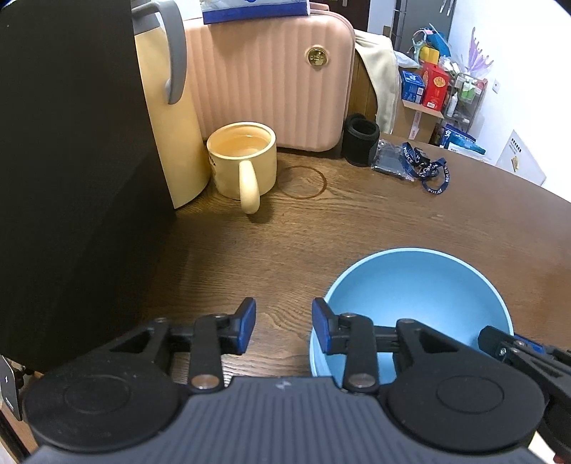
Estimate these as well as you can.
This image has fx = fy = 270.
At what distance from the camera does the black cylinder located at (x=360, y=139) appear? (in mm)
~386 millimeters.
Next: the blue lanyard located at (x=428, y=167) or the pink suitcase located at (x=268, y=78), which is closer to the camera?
The pink suitcase.
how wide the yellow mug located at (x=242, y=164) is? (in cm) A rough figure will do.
~9 centimeters.
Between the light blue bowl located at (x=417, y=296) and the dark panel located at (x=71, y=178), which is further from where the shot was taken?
The light blue bowl.
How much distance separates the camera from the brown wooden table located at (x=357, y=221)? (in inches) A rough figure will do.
~14 inches.
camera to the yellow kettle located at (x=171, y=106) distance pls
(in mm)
~260 millimeters.
